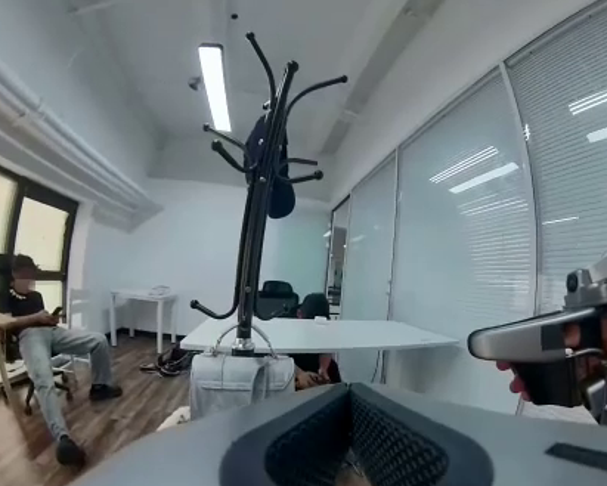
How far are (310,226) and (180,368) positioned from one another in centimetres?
280.5

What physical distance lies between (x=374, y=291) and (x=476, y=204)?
1253 millimetres

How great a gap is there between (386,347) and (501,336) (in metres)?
0.787

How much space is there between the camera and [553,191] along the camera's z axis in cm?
55.7

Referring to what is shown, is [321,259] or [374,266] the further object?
[321,259]

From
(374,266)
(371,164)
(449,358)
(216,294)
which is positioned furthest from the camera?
(216,294)

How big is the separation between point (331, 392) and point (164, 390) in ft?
8.115

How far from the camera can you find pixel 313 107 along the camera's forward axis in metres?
3.011

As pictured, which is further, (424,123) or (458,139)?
(424,123)

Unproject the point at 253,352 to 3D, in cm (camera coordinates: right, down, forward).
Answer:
(-11.6, 23.2, 45.1)

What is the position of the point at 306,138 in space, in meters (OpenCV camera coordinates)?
(0.008, -1.788, 3.728)

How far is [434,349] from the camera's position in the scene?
1084mm

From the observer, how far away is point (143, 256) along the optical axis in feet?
10.912

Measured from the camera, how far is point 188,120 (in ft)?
10.910

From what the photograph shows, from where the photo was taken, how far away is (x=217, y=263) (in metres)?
3.474

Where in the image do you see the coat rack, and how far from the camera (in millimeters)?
(263, 191), 521 millimeters

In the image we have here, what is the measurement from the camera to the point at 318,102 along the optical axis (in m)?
2.918

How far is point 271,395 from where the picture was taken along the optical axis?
13.85 inches
